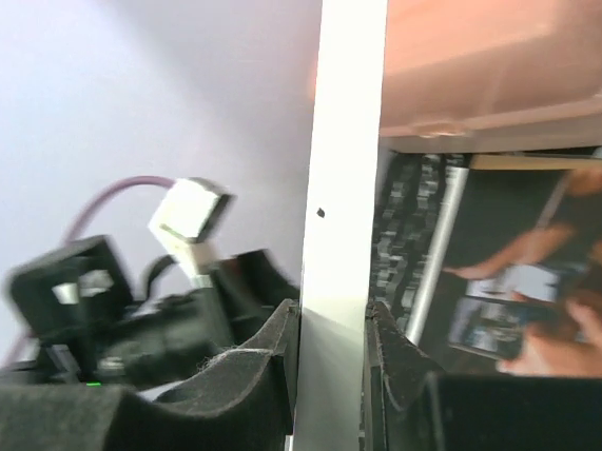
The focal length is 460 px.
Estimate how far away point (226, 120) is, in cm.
67.3
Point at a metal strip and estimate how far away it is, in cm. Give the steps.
Location: (351, 32)
Edges: (304, 250), (369, 255)
Size in pixels = sqrt((369 - 304)^2 + (255 - 250)^2) = 65 px
Actual size: about 2.0 cm
Distance = focal length * actual size / size in pixels = 460 * 2.0 / 65 = 14.2 cm
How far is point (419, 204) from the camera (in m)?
0.725
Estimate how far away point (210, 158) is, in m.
0.665
